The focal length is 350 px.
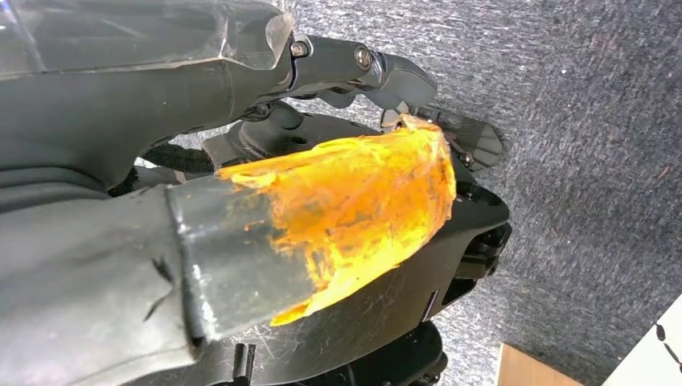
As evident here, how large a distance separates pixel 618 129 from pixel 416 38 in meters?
0.348

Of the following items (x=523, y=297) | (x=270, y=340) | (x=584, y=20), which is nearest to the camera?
(x=270, y=340)

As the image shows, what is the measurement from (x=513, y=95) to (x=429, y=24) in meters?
0.185

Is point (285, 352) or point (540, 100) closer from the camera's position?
point (285, 352)

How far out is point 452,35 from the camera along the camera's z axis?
0.580 meters

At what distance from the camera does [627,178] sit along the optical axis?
0.526 metres

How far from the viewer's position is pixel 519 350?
2.299 ft

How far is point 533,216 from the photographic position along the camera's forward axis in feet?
1.997

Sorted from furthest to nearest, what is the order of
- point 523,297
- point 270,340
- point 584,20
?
point 523,297 → point 584,20 → point 270,340

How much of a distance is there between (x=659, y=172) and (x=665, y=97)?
0.107 meters

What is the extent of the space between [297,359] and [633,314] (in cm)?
65.9

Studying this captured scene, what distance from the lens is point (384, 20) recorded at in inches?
24.56

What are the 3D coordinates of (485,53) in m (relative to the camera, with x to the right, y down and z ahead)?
(0.235, -0.234, 0.565)

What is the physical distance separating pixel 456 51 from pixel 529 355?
60.7 cm

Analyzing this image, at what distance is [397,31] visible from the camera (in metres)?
0.619

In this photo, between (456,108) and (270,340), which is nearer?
(270,340)

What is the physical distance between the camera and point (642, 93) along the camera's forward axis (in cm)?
48.9

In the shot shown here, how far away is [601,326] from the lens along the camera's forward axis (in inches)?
24.07

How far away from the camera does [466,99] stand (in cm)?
60.2

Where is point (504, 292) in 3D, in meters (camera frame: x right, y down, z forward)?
(0.319, 0.190, 0.679)

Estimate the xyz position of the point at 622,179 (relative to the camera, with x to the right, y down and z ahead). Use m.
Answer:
(0.433, -0.025, 0.529)

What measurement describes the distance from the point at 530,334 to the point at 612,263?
210 mm
